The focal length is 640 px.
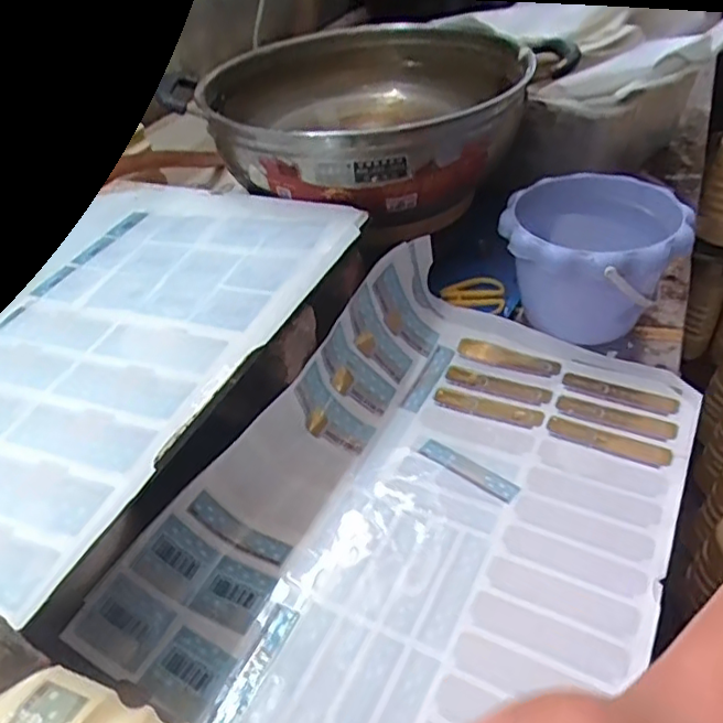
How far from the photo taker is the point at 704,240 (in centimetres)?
124.3

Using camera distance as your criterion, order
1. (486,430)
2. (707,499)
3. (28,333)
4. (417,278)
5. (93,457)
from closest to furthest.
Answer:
(93,457), (28,333), (486,430), (417,278), (707,499)

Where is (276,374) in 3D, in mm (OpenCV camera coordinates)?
(-63, 9, 471)

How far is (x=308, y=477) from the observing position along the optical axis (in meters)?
0.493

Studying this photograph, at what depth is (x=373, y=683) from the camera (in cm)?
38.3

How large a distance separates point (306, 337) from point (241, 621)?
0.661ft

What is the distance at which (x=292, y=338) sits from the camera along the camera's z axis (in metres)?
0.465

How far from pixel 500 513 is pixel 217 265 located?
28.7 cm

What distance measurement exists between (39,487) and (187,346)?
0.417ft

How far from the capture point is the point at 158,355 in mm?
429

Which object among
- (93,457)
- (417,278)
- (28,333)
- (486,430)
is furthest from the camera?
(417,278)

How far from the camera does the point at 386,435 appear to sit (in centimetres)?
53.2

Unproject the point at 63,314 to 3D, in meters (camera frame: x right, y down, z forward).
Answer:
(-0.223, -0.035, 0.481)

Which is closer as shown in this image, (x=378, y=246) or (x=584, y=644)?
(x=584, y=644)

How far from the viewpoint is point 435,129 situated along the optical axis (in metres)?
0.538

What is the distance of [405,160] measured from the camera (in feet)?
1.741

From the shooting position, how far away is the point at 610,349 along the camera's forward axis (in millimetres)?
587

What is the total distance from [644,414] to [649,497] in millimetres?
85

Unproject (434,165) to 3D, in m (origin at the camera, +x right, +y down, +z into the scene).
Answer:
(0.062, -0.166, 0.544)

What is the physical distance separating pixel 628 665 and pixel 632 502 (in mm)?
120

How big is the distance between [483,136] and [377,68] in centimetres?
22.7

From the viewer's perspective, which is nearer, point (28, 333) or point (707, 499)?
point (28, 333)

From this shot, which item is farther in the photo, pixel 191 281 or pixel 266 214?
pixel 266 214
